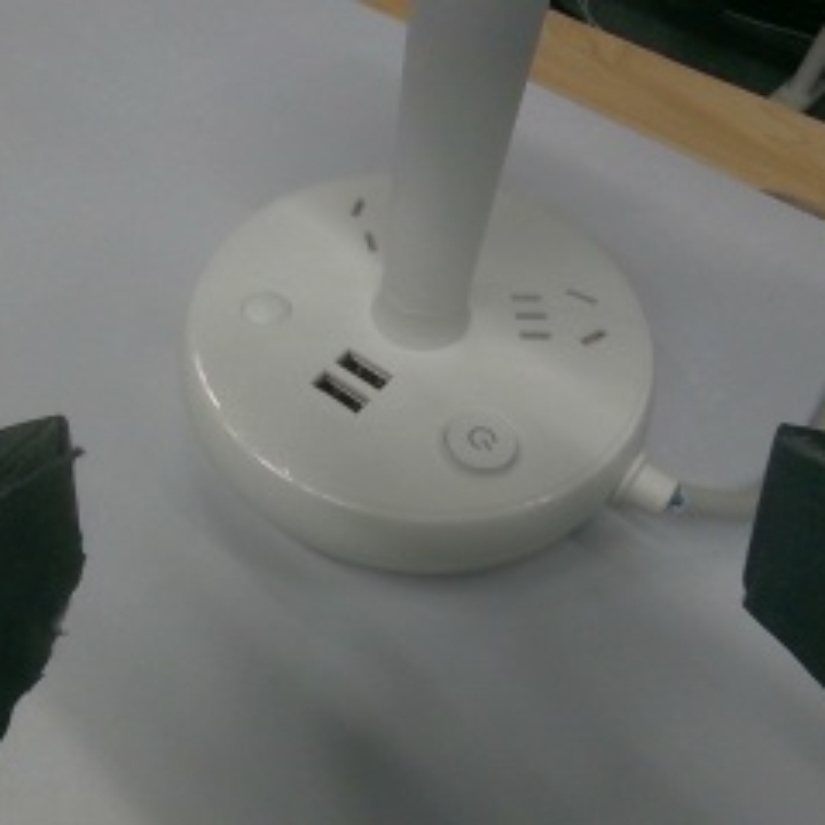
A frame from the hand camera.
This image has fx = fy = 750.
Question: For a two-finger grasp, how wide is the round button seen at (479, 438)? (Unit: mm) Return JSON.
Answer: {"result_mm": 16}

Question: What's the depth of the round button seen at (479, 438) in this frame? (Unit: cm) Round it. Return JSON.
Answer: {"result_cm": 16}

